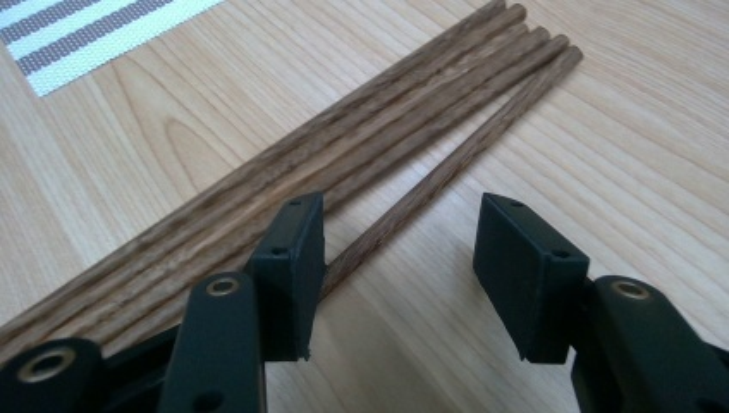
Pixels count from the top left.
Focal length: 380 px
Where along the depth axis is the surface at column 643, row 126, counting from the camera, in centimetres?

The camera is separated from the surface at column 643, row 126 by 13.1 centimetres.

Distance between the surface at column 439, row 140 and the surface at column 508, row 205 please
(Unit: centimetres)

The straight-line distance between the surface at column 439, row 140 and the surface at column 508, row 205 is 5.0 centimetres.

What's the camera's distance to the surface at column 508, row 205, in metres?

The depth of the surface at column 508, row 205 is 0.086 metres.

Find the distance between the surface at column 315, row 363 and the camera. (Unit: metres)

The camera is separated from the surface at column 315, row 363 by 0.100 metres.

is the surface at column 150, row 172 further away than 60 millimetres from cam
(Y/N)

Y.

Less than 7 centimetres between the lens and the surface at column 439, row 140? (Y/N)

N.

